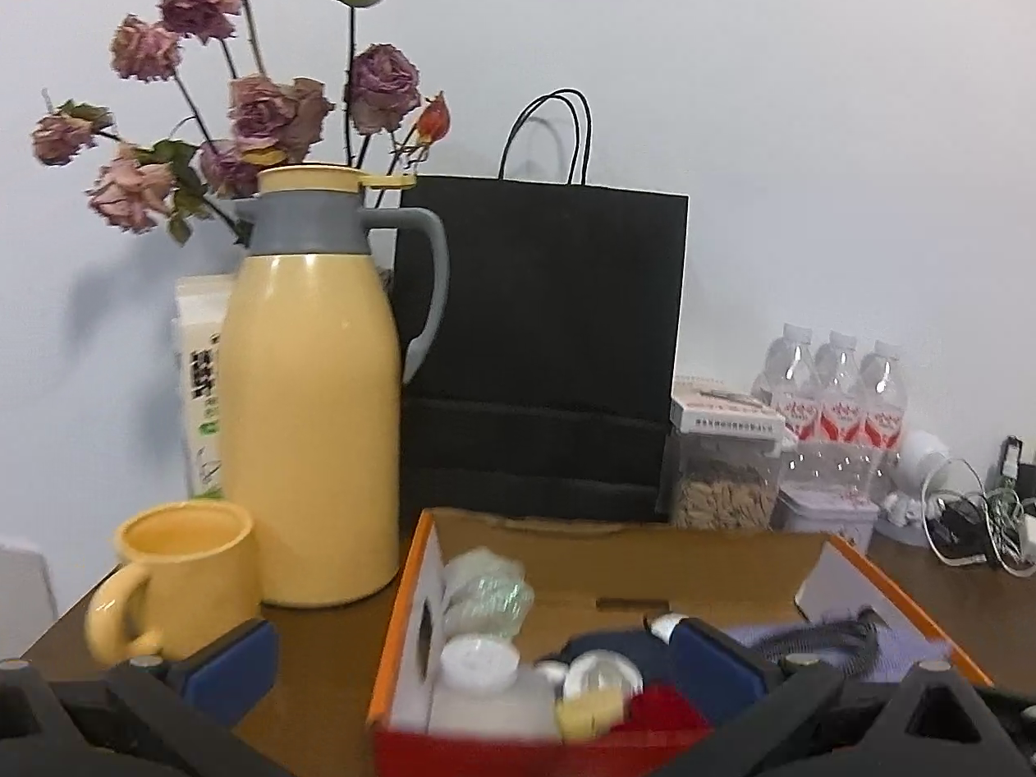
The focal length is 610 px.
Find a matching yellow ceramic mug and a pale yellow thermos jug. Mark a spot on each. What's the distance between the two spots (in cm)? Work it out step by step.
Matching yellow ceramic mug: at (189, 581), depth ~ 33.9 cm
Pale yellow thermos jug: at (307, 347), depth ~ 38.3 cm
Offset in the image plane ~ 16.0 cm
Depth offset = 38.3 - 33.9 = 4.4 cm
Distance = sqrt(offset in the image plane**2 + depth offset**2) = sqrt(16.0**2 + 4.4**2) = 16.6 cm
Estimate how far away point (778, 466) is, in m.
0.510
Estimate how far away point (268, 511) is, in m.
0.408
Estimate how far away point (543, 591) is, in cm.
45.7
